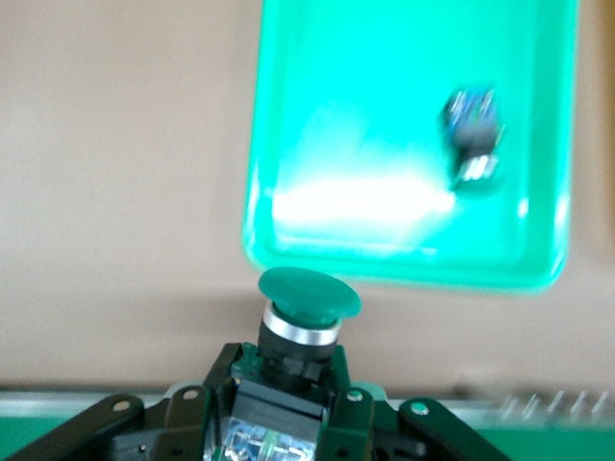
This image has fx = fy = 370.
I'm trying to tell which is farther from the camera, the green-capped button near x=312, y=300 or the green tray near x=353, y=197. I'd go with the green tray.
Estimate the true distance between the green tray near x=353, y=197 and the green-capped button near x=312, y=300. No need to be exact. approx 19 centimeters
